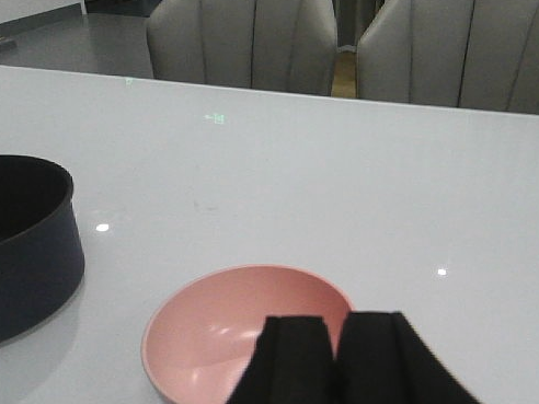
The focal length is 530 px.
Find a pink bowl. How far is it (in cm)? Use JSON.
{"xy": [199, 337], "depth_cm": 37.1}
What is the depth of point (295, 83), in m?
1.206
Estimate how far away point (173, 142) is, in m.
0.750
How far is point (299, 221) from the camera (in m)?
0.558
